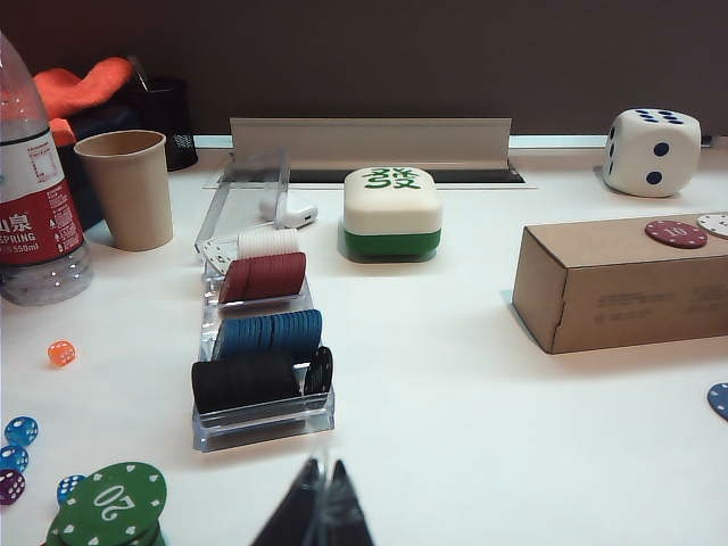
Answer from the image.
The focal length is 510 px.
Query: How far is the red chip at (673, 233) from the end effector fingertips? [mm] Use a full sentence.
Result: The distance separating the red chip at (673, 233) from the fingertips is 342 mm.
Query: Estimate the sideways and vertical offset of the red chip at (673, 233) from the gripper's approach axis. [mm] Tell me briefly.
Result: Go 211 mm to the right and 68 mm down.
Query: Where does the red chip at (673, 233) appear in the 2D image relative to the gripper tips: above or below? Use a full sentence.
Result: The red chip at (673, 233) appears above the gripper tips in the 2D image.
